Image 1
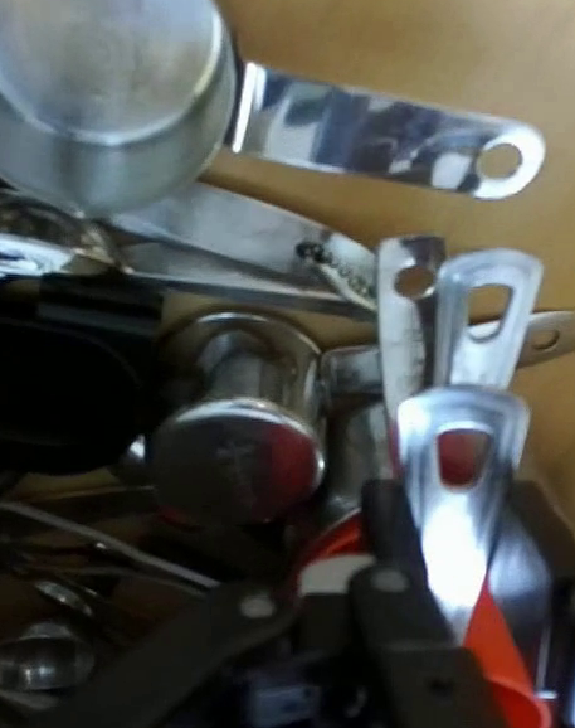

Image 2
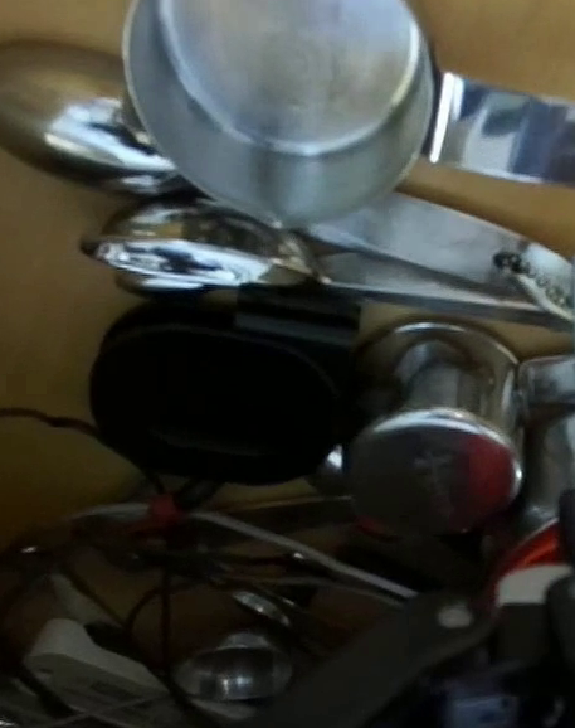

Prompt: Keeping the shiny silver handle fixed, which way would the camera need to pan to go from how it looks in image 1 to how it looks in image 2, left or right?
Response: left

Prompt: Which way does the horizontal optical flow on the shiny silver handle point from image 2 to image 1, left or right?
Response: left

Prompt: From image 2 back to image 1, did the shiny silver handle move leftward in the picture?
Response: yes

